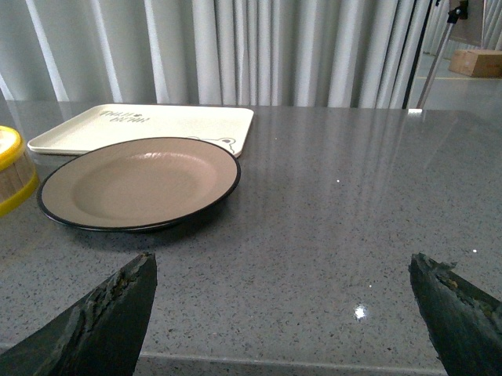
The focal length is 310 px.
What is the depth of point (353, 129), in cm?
65.1
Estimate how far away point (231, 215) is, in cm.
38.0
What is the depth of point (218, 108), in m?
0.75
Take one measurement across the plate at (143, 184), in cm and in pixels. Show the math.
Physical size: about 21.5 cm
Edges: (39, 202), (239, 168)
Apparent size = sqrt((239 - 39)^2 + (202 - 168)^2) = 203 px
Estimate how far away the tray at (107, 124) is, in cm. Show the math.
Physical size: about 38.1 cm
Edges: (53, 129), (247, 130)
Apparent size = sqrt((247 - 53)^2 + (130 - 129)^2) = 194 px
Distance from the camera = focal length * physical size / apparent size = 310 * 38.1 / 194 = 60.9 cm
